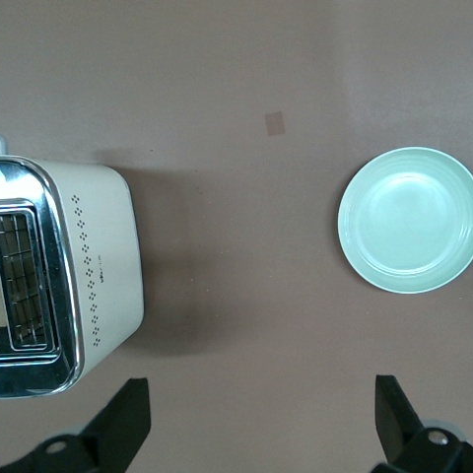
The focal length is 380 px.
fingertip-to-toaster seen at column 56, row 288 distance	0.304 m
